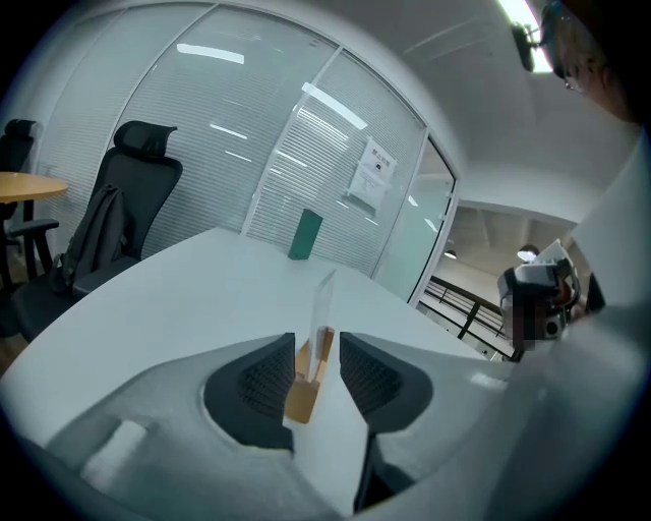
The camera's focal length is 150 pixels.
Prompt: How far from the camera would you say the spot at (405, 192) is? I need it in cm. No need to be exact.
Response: About 124 cm from the camera.

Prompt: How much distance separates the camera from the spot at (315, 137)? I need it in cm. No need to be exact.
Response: Roughly 82 cm.

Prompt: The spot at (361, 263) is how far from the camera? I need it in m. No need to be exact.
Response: The depth is 1.26 m.

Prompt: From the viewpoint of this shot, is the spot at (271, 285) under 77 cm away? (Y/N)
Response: Y

